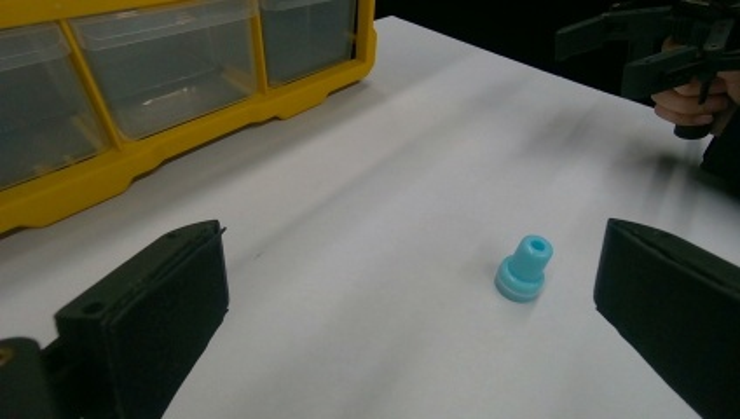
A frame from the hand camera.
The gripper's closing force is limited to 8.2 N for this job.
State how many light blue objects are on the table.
one
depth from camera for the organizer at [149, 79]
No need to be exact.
25 cm from the camera.
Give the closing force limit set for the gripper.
8.2 N
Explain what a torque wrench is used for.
It tightens a bolt or nut to a specific torque.
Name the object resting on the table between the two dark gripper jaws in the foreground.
a small light blue plastic piece
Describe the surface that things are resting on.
It is a smooth, plain white tabletop.
